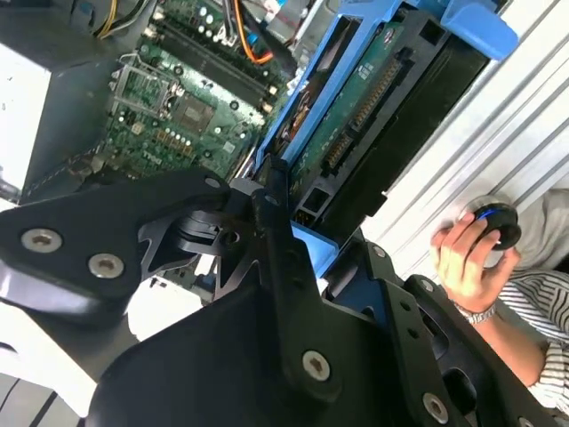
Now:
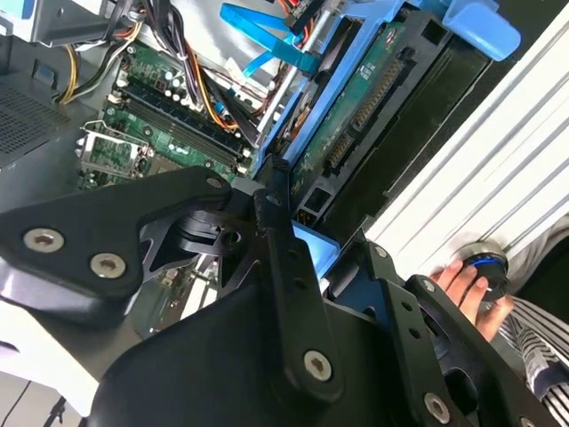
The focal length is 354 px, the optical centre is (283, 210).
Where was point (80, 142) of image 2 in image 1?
[115, 75]
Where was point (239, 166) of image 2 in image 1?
[265, 104]
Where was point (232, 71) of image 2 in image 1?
[266, 2]
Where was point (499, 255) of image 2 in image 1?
[509, 206]
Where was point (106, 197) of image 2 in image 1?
on the gripper
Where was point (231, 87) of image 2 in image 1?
[264, 19]
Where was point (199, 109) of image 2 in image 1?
[231, 44]
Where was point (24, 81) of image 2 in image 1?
[64, 14]
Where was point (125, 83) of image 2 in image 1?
[162, 16]
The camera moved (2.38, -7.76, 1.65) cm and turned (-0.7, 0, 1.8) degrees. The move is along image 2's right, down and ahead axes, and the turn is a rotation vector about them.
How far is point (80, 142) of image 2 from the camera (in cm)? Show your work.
Match in image 1: (115, 75)
Lens distortion: small
With the camera's turn undone = (115, 75) rotated by (0.7, 0, -1.8) degrees = (110, 75)
Shift in y = 75 - 142 = -67 px
Pixels from centre = 75 - 210 = -135 px
Depth = (focal length * move down - pixels from centre * move ahead) / shift = (354 * (-7.76) - (-135) * 1.65) / (-67) = (-2747.04 - (-222.75)) / (-67) = -2524.29 / (-67) = 37.7 cm
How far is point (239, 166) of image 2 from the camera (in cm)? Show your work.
Match in image 1: (265, 104)
Lens distortion: small
With the camera's turn undone = (265, 104) rotated by (0.7, 0, -1.8) degrees = (262, 100)
Shift in y = 100 - 166 = -66 px
Pixels from centre = 100 - 210 = -110 px
Depth = (focal length * move down - pixels from centre * move ahead) / shift = (354 * (-7.76) - (-110) * 1.65) / (-66) = (-2747.04 - (-181.5)) / (-66) = -2565.54 / (-66) = 38.9 cm
